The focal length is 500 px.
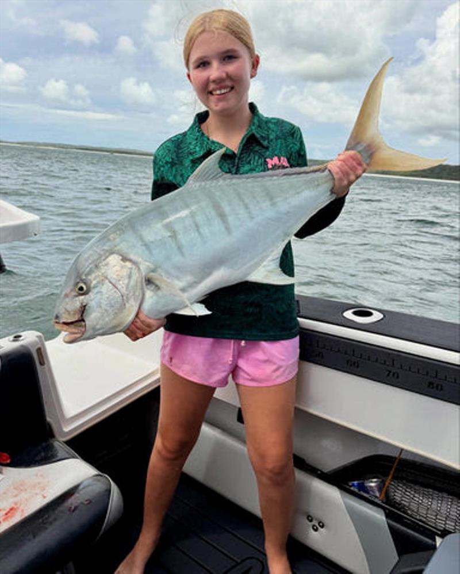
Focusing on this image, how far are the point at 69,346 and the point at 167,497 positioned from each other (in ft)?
3.07

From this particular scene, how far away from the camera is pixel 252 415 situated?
136 cm

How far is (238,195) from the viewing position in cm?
109

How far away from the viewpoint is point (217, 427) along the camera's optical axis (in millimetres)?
2043

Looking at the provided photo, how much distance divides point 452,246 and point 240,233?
397 inches

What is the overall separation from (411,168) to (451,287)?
7.61 m

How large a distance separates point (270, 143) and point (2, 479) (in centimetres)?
119

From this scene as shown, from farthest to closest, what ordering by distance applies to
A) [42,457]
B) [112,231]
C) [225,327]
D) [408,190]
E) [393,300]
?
[408,190] > [393,300] > [42,457] > [225,327] > [112,231]

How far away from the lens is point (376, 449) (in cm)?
171

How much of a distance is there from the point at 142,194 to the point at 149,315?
12101 mm

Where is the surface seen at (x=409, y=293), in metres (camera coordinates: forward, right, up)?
(7.58, 2.73, -0.10)

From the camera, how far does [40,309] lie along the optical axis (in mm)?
5246

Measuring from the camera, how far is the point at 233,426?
2.01 m

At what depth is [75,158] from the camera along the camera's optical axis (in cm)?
2200

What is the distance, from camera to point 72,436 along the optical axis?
5.73 ft

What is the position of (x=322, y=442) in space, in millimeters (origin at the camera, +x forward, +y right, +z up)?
(1794, 334, -561)

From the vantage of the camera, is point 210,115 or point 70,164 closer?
point 210,115

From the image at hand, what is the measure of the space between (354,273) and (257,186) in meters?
7.28

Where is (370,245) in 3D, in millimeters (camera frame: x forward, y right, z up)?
(9656, 2713, 802)

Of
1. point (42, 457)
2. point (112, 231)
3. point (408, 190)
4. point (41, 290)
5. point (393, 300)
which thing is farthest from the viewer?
point (408, 190)

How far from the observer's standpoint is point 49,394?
1.65 m

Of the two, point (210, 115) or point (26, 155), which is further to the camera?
point (26, 155)

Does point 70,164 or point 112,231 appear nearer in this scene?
point 112,231
